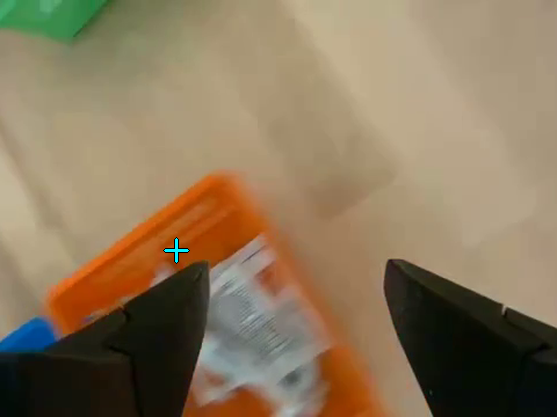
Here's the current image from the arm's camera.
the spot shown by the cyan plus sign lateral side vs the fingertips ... left
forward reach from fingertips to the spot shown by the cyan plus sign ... 3.8 inches
